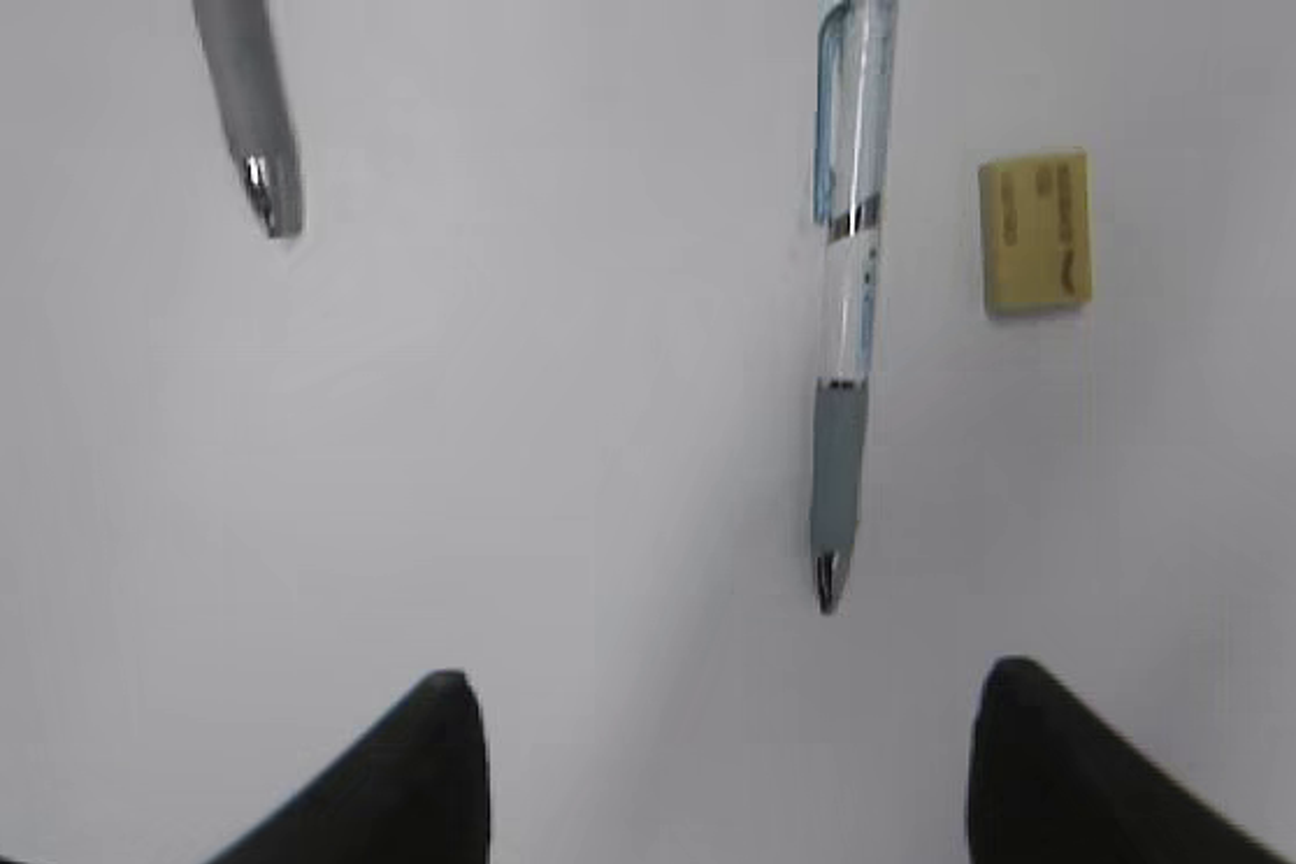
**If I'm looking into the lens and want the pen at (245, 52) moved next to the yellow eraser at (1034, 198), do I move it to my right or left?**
left

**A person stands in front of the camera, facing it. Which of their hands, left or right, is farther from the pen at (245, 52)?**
left

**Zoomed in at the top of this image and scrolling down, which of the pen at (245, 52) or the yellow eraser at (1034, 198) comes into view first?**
the pen

